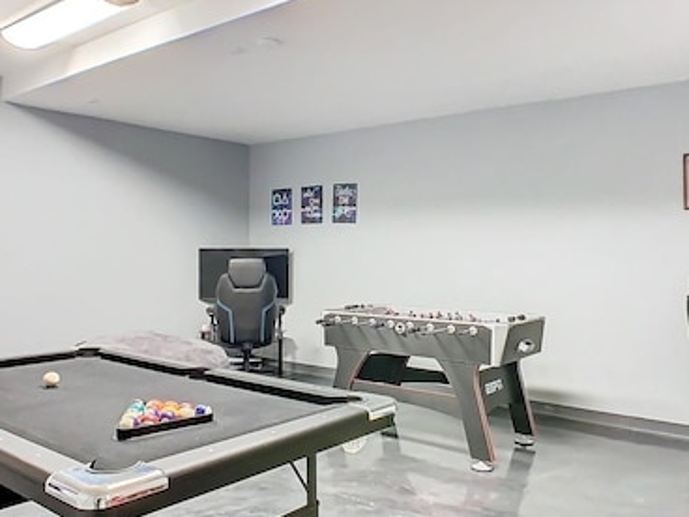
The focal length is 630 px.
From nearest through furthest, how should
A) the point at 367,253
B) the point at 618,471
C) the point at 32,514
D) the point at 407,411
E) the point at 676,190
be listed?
the point at 32,514, the point at 618,471, the point at 676,190, the point at 407,411, the point at 367,253

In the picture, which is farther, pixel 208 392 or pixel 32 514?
pixel 32 514

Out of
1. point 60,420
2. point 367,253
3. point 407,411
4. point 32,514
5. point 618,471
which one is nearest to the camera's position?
point 60,420

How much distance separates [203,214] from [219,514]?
4.21 metres

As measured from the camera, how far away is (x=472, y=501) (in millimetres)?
3264

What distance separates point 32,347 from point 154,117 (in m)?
2.29

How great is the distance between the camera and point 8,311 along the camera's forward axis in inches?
205

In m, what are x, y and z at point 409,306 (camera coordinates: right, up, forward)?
(0.61, -0.45, 5.89)

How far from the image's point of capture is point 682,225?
4.42 metres

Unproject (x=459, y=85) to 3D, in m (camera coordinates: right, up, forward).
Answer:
(0.86, 1.28, 4.68)

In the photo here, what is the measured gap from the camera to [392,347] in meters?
4.26

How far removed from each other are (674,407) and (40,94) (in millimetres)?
5300

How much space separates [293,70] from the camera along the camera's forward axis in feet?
14.2

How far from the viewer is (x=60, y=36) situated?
3.96 m

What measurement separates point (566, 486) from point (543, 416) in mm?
1571

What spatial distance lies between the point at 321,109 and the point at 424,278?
178 cm

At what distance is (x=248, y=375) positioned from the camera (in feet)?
8.67

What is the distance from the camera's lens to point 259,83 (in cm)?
470

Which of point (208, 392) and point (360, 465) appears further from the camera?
point (360, 465)

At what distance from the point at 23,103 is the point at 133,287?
1.88 m

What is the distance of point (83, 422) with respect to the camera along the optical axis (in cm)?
204

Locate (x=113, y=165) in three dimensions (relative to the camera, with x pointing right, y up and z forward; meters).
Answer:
(-2.18, 0.87, 6.04)
